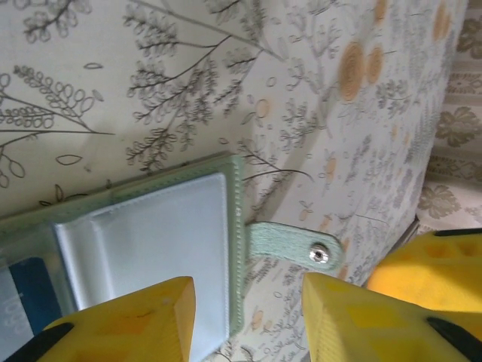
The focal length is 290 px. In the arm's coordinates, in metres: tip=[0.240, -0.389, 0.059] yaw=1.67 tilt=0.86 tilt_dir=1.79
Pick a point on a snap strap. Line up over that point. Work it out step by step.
Snap strap: pixel (292, 244)
Spot straight below the gripper: (182, 250)
Gap right in the image ≈ 0.056 m
Gap up in the image ≈ -0.019 m (measured in the arm's xy plane; from this camera angle, the point appears above the landing spot)
Image right, in the arm's axes = (cos(yaw), sin(yaw)) = (cos(1.67), sin(1.67)) = (-0.099, 0.995)
Image up, in the arm's axes = (-sin(yaw), cos(yaw)) = (-0.995, -0.099)
Move = gap right · image right + gap up · image up = 0.056 · (-0.099, 0.995) + (-0.019) · (-0.995, -0.099) = (0.013, 0.058) m
New position = tip + move = (0.240, -0.389) + (0.013, 0.058) = (0.253, -0.331) m
Length of the move = √(0.013² + 0.058²) = 0.059 m
Lined up to begin with (within 0.02 m)? 0.059 ≥ 0.02, so no
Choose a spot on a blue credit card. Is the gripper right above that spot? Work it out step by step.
Blue credit card: pixel (28, 291)
Spot straight below the gripper: (182, 250)
Gap right in the image ≈ -0.049 m
Gap up in the image ≈ 0.012 m (measured in the arm's xy plane; from this camera angle, the point appears below the landing spot)
Image right, in the arm's axes = (cos(yaw), sin(yaw)) = (cos(1.67), sin(1.67)) = (-0.099, 0.995)
Image up, in the arm's axes = (-sin(yaw), cos(yaw)) = (-0.995, -0.099)
Move = gap right · image right + gap up · image up = -0.049 · (-0.099, 0.995) + 0.012 · (-0.995, -0.099) = (-0.007, -0.050) m
New position = tip + move = (0.240, -0.389) + (-0.007, -0.050) = (0.233, -0.439) m
Length of the move = √((-0.007)² + (-0.050)²) = 0.050 m
Lined up (within 0.02 m)? 0.050 ≥ 0.02, so no
